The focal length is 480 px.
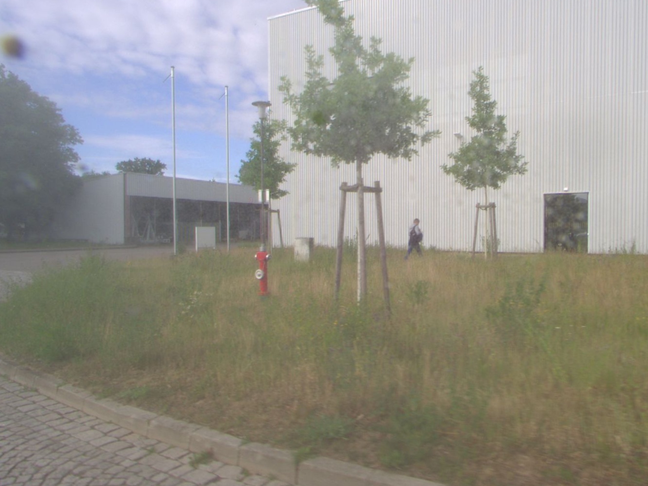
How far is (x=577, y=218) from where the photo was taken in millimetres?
24740

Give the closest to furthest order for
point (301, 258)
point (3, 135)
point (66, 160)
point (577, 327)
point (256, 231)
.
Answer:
point (577, 327) → point (301, 258) → point (3, 135) → point (66, 160) → point (256, 231)

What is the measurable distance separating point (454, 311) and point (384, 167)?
20.5 meters

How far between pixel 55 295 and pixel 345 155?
16.1 ft

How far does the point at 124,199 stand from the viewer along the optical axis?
39.7m

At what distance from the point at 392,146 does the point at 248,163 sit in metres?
12.3

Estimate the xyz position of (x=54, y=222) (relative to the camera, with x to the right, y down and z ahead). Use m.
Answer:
(-23.69, -1.73, 44.97)

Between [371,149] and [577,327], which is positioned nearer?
[577,327]

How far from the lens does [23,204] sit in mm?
36300

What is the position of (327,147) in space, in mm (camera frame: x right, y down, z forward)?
(75, -1450, 7555)

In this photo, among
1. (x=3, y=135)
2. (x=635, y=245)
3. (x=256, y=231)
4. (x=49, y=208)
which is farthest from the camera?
(x=256, y=231)

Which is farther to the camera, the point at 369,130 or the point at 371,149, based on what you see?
the point at 371,149

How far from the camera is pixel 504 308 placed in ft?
22.5

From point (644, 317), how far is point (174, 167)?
62.9 feet

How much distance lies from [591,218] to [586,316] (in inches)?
662

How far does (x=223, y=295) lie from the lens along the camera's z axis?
10265 millimetres

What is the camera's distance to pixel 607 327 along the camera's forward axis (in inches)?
215

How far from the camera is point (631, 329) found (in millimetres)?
5759

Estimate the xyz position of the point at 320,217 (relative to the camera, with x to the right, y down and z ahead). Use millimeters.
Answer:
(-131, -1511, 29502)

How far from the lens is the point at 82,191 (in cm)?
4264

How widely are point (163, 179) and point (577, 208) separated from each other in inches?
1283

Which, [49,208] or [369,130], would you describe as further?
[49,208]

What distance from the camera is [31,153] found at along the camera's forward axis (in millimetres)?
34067
